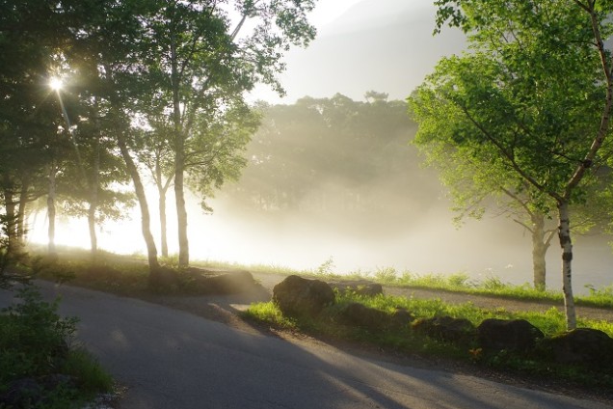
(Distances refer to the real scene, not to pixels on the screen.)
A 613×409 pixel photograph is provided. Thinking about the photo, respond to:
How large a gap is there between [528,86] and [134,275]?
15007 millimetres

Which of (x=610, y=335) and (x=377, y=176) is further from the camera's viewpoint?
(x=377, y=176)

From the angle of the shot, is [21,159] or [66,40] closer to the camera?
[66,40]

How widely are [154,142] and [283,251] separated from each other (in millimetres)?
42413

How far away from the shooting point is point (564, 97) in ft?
35.7

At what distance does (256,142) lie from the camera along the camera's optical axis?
258 ft

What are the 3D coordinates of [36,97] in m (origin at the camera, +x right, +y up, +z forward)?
(-6.63, 2.63, 11.75)

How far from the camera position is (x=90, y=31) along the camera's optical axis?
12017 mm

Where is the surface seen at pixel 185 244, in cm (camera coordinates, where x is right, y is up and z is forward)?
(-560, -185, 2210)

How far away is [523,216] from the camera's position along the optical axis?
1072 inches

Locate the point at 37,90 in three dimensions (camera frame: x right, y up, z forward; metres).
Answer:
(-6.60, 2.81, 11.73)

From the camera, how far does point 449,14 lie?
1014 cm

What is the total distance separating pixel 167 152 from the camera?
23.6 m

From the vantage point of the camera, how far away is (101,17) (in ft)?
38.3

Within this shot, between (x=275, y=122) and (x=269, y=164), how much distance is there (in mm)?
7343

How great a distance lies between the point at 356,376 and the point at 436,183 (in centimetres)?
6832

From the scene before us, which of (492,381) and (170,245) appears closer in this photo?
(492,381)

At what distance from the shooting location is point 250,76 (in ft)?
71.8

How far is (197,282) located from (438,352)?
9.70m

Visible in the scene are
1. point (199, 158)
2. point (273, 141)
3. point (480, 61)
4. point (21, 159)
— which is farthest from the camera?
point (273, 141)

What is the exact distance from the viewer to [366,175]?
7715 centimetres

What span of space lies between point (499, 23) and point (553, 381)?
926 cm

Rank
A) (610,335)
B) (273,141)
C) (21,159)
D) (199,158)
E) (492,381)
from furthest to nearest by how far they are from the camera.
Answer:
(273,141) > (199,158) > (21,159) > (610,335) > (492,381)
